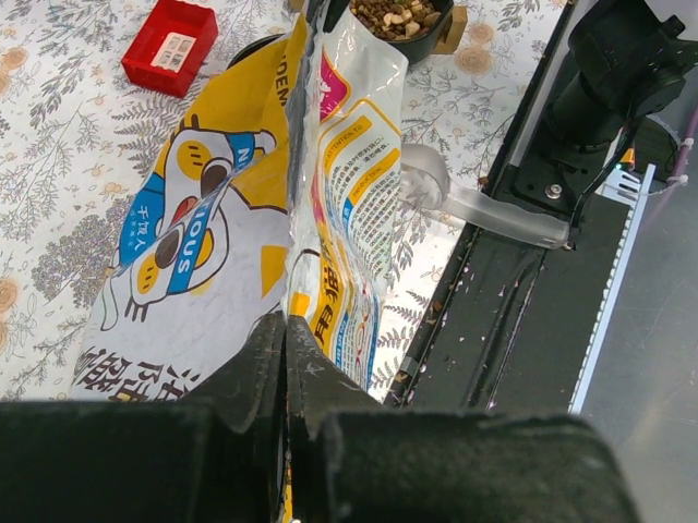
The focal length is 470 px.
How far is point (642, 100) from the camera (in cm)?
35.1
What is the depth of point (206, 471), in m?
0.038
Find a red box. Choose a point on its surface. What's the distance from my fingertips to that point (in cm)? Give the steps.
Where the fingertips would meet: pixel (283, 325), depth ≈ 14.9 cm
Red box: pixel (170, 48), depth ≈ 52.2 cm
Forward = object depth - fingertip depth = 52.2 - 14.9 = 37.3 cm
Right of the fingertips ≈ -13.2 cm
Down from the fingertips ≈ -26.3 cm
Straight-line distance = √(forward² + right² + down²) = √(37.3² + (-13.2)² + (-26.3)²) = 47.5 cm
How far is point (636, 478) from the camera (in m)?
0.363
